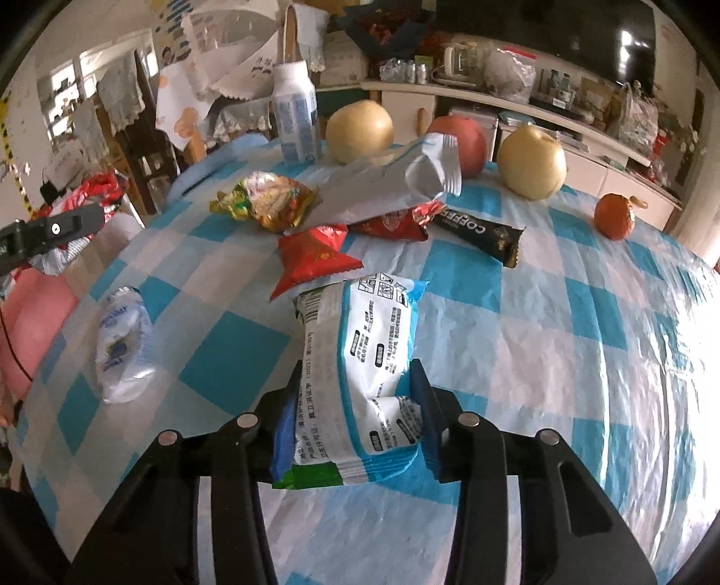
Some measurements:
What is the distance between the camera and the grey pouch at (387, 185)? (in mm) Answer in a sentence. In camera coordinates, the grey pouch at (387, 185) has a depth of 172mm.
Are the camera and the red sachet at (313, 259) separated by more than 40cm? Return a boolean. false
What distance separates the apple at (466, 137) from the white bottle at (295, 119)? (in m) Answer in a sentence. Between the apple at (466, 137) and the white bottle at (295, 119), the distance is 0.193m.
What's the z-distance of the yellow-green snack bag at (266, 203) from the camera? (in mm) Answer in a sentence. Looking through the camera, the yellow-green snack bag at (266, 203) is about 199mm away.
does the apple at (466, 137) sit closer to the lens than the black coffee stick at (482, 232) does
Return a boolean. false
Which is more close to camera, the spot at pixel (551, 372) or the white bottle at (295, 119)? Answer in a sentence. Out of the spot at pixel (551, 372) and the white bottle at (295, 119), closest to the camera is the spot at pixel (551, 372).
